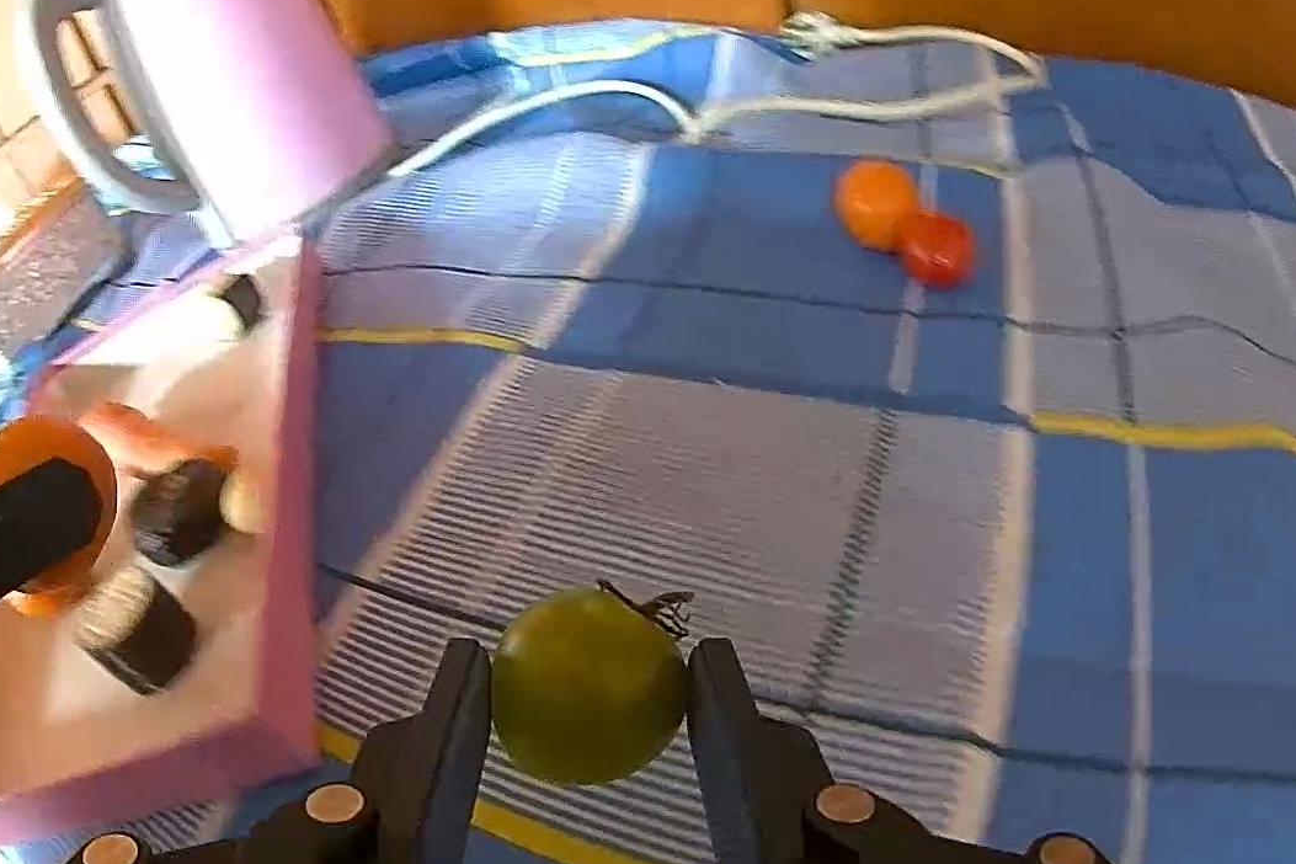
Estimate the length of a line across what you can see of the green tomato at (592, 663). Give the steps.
True size ≈ 3.5 cm
Edges: (577, 787), (603, 581)
Size in pixels = sqrt((603 - 577)^2 + (787 - 581)^2) = 208 px
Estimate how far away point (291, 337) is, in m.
0.280
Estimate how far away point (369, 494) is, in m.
0.245
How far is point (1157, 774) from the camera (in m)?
0.117
